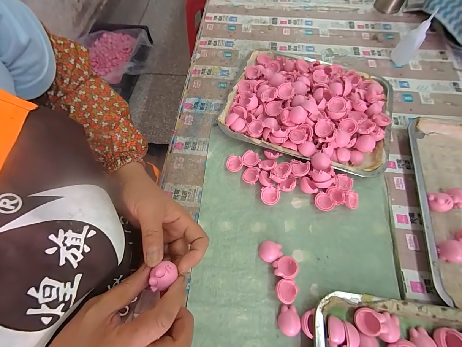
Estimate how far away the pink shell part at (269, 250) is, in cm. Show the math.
Opposite edges: (258, 253), (282, 253)
True size ≈ 3.6 cm
Apparent size = 282 - 258 = 24 px
Focal length ≈ 210 px
Distance = focal length × true size / apparent size = 210 × 3.6 / 24 = 31.5 cm
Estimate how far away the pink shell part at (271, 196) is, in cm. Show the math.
Opposite edges: (260, 195), (280, 195)
True size ≈ 3.2 cm
Apparent size = 280 - 260 = 20 px
Distance = focal length × true size / apparent size = 210 × 3.2 / 20 = 33.6 cm
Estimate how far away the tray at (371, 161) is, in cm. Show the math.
Opposite edges: (226, 97), (390, 140)
True size ≈ 31.9 cm
Apparent size = √((390 - 226)² + (140 - 97)²) = 170 px
Distance = focal length × true size / apparent size = 210 × 31.9 / 170 = 39.4 cm
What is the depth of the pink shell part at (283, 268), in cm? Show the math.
Opposite edges: (272, 266), (298, 266)
True size ≈ 3.7 cm
Apparent size = 298 - 272 = 26 px
Distance = focal length × true size / apparent size = 210 × 3.7 / 26 = 29.9 cm
